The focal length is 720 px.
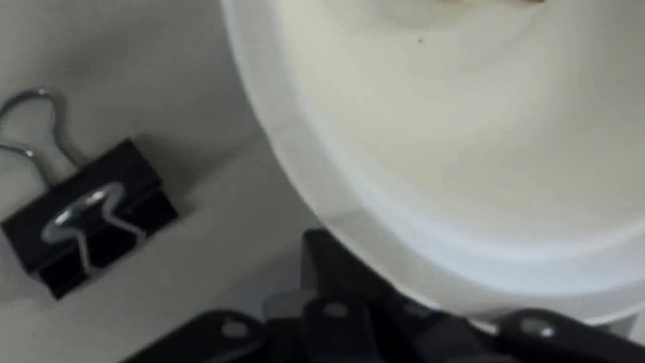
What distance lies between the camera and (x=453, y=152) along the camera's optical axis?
173 millimetres

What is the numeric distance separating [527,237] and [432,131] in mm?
33

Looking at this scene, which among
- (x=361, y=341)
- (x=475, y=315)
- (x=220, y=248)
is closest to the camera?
(x=361, y=341)

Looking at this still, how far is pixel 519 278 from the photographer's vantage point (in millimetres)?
147

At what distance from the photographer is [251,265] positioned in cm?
17.5

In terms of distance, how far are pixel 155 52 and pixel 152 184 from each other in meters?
0.028

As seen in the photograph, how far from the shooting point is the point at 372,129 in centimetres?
16.6

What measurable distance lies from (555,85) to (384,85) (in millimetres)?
43

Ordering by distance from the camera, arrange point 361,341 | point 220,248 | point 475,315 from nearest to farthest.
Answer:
point 361,341 < point 475,315 < point 220,248

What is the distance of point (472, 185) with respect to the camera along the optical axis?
0.166 meters

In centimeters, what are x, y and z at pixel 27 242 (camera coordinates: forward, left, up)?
(13.2, 5.7, -1.2)

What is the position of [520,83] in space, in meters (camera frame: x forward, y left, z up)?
(0.183, -0.046, 0.024)

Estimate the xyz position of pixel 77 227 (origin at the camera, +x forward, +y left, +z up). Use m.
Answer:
(0.125, 0.044, -0.008)

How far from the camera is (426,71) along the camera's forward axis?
0.174 metres

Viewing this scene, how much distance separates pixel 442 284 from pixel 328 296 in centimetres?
2.0

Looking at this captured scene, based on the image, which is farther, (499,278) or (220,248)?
(220,248)

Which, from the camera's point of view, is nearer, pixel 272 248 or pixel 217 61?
pixel 217 61

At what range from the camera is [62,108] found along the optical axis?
139 millimetres

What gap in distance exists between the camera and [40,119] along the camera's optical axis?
0.138 meters

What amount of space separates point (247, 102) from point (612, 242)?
0.266ft

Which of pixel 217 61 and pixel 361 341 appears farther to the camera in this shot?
pixel 217 61

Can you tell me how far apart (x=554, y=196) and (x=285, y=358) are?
0.076 meters

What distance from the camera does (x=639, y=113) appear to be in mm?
175
